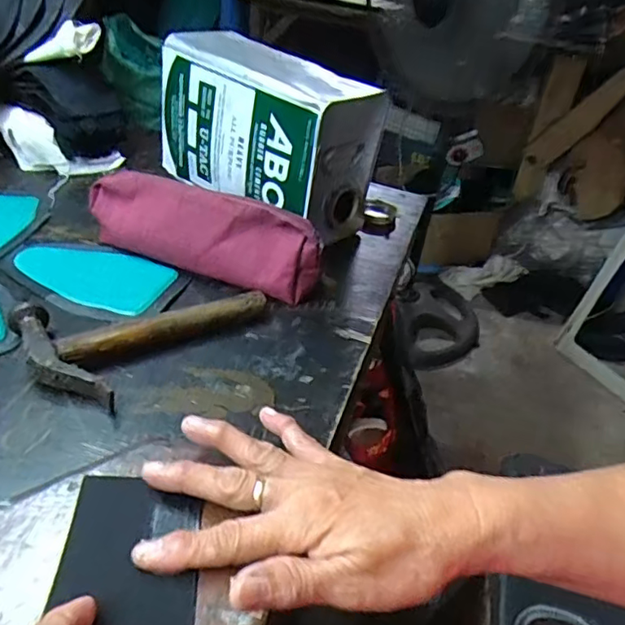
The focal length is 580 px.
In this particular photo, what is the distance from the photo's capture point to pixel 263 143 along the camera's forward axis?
0.559m

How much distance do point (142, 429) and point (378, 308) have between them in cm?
24.1

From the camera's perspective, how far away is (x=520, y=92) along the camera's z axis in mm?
1629

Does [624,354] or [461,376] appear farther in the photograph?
[624,354]

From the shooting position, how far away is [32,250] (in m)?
0.539

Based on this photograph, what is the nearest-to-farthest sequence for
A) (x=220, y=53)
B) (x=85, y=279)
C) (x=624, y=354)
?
(x=85, y=279)
(x=220, y=53)
(x=624, y=354)

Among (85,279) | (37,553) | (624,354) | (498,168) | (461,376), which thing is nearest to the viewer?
(37,553)

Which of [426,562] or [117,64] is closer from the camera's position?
[426,562]

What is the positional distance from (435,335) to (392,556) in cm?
145.3

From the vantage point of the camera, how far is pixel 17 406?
0.386m

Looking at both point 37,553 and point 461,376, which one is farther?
point 461,376

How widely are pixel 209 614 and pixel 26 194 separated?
520 mm

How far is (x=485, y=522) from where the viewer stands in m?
0.284

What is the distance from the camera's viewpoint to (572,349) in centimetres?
164.1

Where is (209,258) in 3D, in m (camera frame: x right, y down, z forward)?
(-0.092, -0.048, 0.518)

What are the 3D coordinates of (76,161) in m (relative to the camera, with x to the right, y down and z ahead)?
(-0.276, -0.177, 0.680)

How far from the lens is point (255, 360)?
44.8 cm

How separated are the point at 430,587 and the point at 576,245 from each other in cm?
178.0

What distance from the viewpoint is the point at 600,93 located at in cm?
164.9

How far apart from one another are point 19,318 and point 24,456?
11.7 centimetres

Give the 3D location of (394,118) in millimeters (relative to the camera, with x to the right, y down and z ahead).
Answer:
(308, -732, 2185)

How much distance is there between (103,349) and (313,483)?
203 millimetres

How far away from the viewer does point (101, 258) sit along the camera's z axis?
1.771ft
